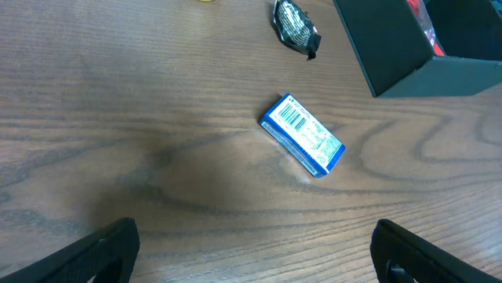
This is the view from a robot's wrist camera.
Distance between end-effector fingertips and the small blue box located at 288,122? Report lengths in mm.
145 mm
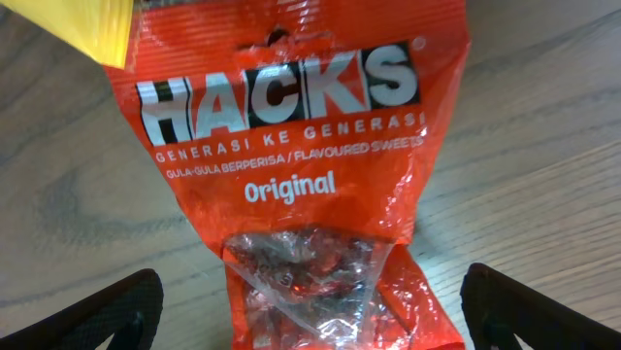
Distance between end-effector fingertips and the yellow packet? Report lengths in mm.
93 mm
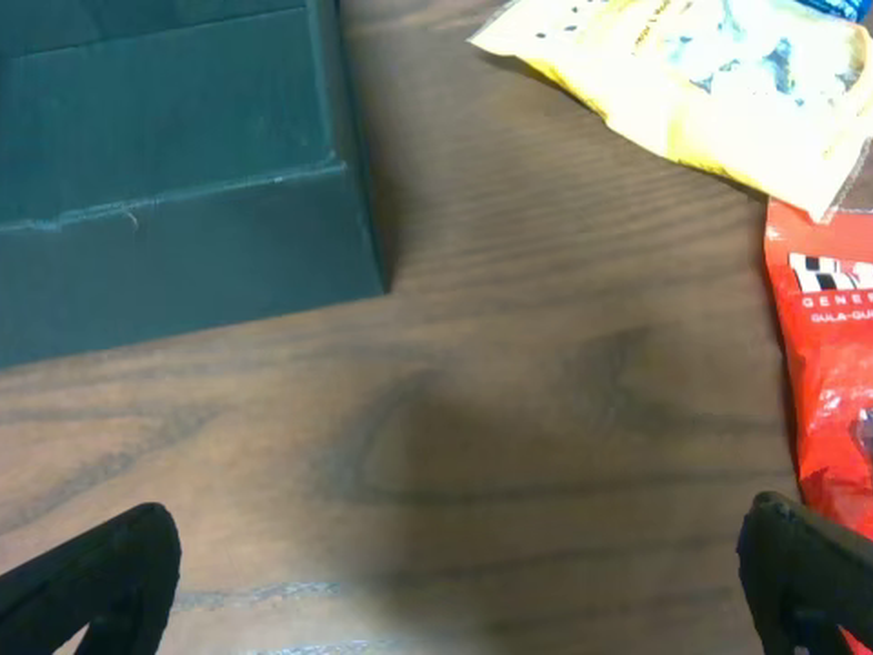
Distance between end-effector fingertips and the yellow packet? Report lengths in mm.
225 mm
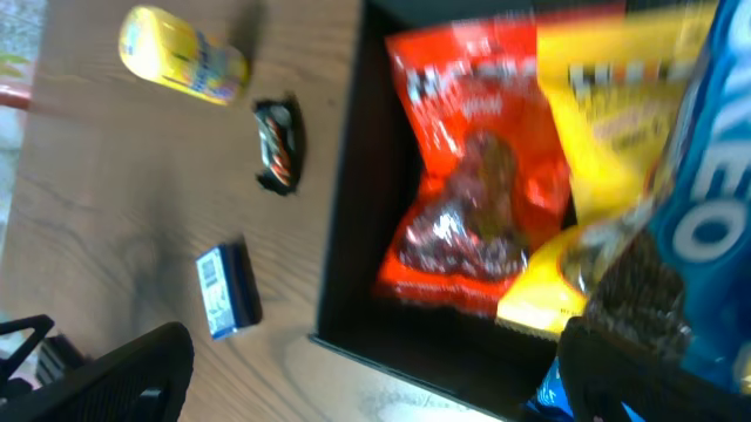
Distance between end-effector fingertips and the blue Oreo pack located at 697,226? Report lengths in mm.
99 mm
